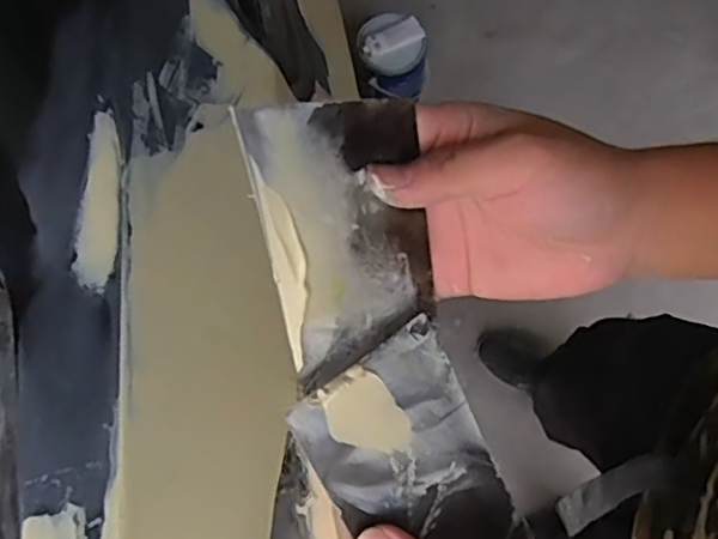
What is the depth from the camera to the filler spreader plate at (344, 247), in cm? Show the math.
Edge pixels: (244, 108), (313, 392)
Physical size across the line of sight ≈ 11.6 cm
Apparent size = √((313 − 244)² + (392 − 108)²) = 292 px
Focal length ≈ 710 px
Distance from the camera = focal length × physical size / apparent size = 710 × 11.6 / 292 = 28.2 cm
